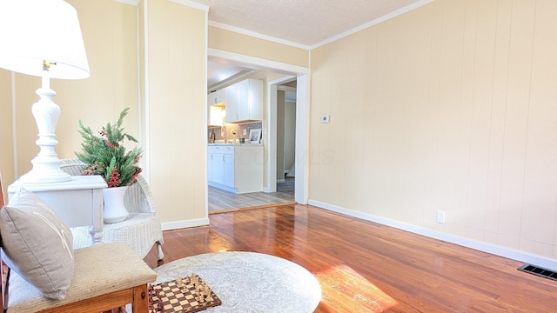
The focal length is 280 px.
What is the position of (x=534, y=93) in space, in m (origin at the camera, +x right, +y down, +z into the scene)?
(2.02, -0.50, 2.22)

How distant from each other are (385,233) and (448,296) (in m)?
1.27

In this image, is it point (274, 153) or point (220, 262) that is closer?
point (220, 262)

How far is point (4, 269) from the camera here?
3.52 ft

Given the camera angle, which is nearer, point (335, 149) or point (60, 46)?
point (60, 46)

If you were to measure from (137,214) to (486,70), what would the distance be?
318 centimetres

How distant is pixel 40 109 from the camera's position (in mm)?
1447

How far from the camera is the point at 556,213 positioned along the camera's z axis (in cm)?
213

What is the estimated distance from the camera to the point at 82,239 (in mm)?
1756

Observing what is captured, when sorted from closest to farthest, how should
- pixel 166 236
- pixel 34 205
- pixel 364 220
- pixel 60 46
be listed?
1. pixel 34 205
2. pixel 60 46
3. pixel 166 236
4. pixel 364 220

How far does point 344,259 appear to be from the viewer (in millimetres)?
2305

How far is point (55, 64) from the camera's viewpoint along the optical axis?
60.9 inches

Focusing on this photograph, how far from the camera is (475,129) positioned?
2555mm

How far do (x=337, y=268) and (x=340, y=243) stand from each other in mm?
593

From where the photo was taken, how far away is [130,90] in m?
3.09

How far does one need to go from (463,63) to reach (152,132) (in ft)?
10.2

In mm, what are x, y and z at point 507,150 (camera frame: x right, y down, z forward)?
(1925, -47, 2357)

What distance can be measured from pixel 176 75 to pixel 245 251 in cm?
198

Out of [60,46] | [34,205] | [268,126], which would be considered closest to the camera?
[34,205]

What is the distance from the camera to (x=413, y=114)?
3.05 m

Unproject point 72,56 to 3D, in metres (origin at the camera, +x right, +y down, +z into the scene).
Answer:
(-0.98, -0.48, 1.34)

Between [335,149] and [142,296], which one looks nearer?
[142,296]

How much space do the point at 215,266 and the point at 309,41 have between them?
133 inches
